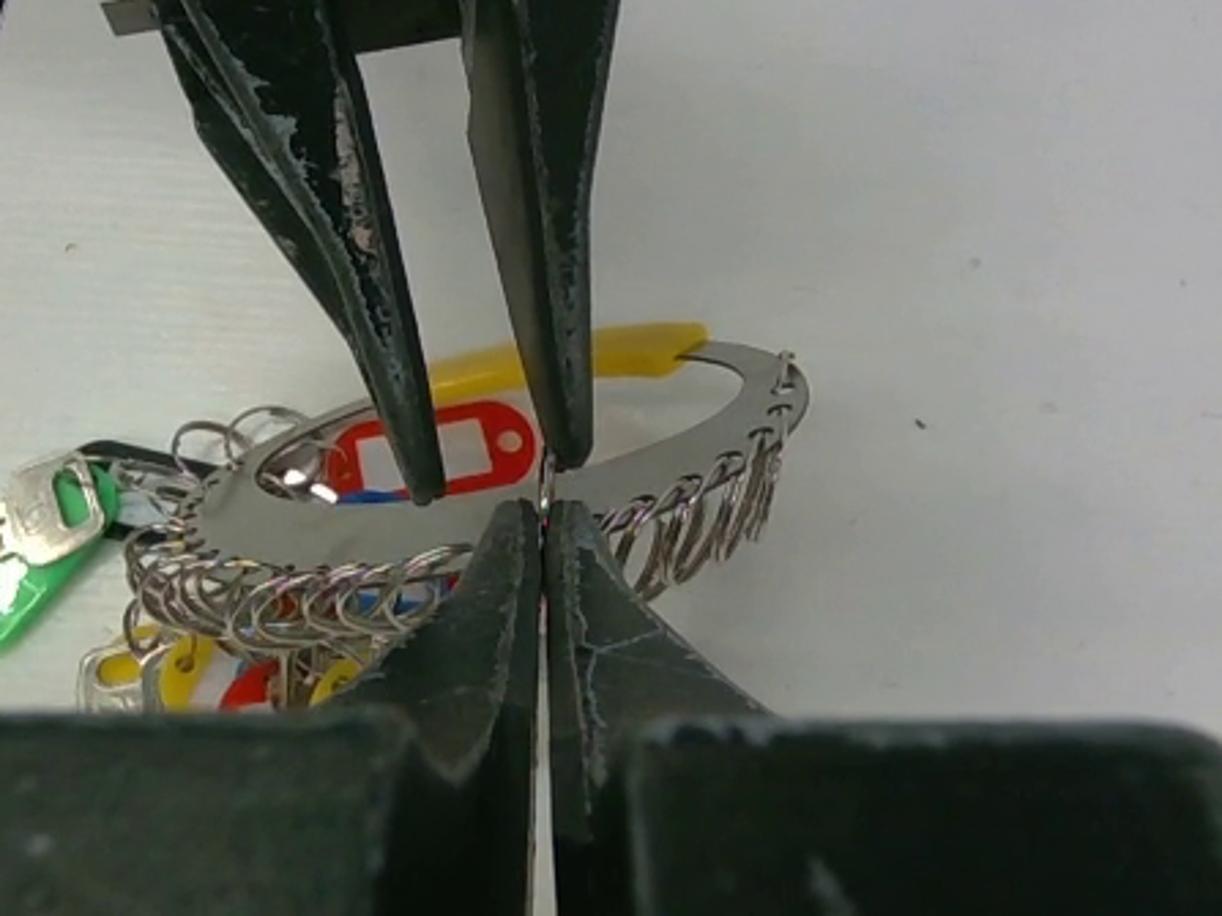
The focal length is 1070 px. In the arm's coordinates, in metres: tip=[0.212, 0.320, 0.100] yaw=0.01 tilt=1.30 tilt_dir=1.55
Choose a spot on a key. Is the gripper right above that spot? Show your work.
Key: pixel (23, 526)
Going straight down, the gripper lands at: (510, 647)
Offset right in the image ≈ -0.110 m
Offset up in the image ≈ 0.025 m
Image right, in the arm's axes = (cos(yaw), sin(yaw)) = (cos(0.01), sin(0.01)) = (1.000, 0.010)
Image up, in the arm's axes = (-sin(yaw), cos(yaw)) = (-0.010, 1.000)
Move = offset right × image right + offset up × image up = -0.110 × (1.000, 0.010) + 0.025 × (-0.010, 1.000) = (-0.110, 0.024) m
Goal = tip + move = (0.212, 0.320) + (-0.110, 0.024) = (0.102, 0.344) m
Length of the move = √((-0.110)² + 0.024²) = 0.113 m
Lined up (within 0.02 m)? 0.113 ≥ 0.02, so no
